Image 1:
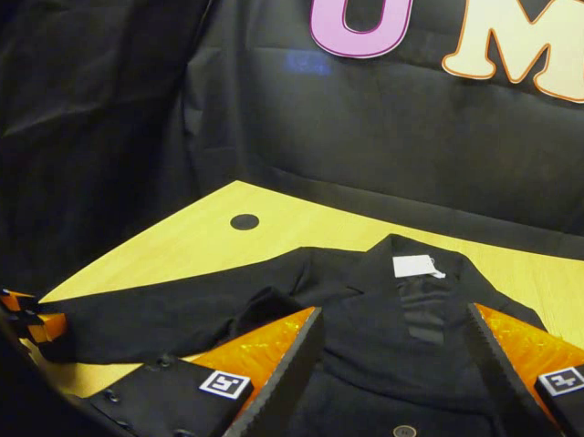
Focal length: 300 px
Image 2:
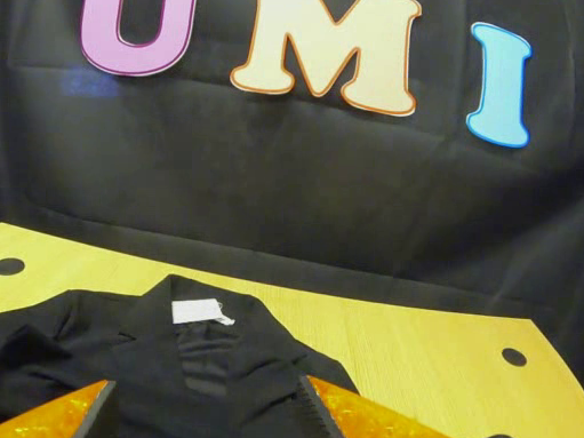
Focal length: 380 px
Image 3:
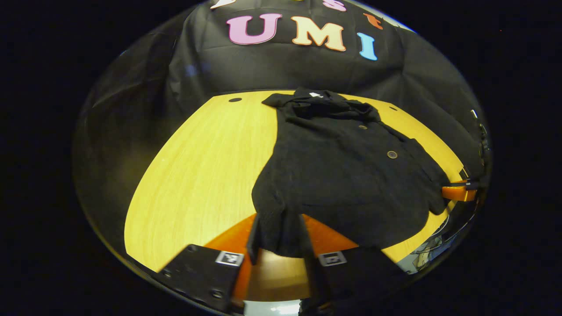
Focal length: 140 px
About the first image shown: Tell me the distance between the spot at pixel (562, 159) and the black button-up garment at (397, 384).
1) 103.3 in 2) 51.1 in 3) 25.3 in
3
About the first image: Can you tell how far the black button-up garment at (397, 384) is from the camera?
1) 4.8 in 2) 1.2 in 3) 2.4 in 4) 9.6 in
4
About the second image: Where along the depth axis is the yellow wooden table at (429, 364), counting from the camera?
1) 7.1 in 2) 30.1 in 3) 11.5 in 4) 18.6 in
4
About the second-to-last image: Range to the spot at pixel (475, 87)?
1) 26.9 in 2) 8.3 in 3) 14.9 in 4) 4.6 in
1
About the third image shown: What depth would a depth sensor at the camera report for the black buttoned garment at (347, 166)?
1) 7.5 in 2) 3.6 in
1
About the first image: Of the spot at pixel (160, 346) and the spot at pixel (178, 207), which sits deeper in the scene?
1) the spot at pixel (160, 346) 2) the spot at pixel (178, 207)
2
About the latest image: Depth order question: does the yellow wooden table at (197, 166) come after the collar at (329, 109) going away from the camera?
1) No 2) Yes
1
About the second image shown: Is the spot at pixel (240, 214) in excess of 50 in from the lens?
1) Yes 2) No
2
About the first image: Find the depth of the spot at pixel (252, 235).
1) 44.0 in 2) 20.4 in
2
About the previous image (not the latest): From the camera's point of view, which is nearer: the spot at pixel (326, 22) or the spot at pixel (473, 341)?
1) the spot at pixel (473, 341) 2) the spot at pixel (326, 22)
1
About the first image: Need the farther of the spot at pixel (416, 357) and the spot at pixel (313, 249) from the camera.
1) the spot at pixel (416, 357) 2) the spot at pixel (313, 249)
2
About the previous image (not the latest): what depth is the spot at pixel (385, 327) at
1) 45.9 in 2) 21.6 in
2
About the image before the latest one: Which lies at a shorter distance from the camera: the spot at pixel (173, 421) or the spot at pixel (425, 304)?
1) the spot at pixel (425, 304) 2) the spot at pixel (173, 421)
2
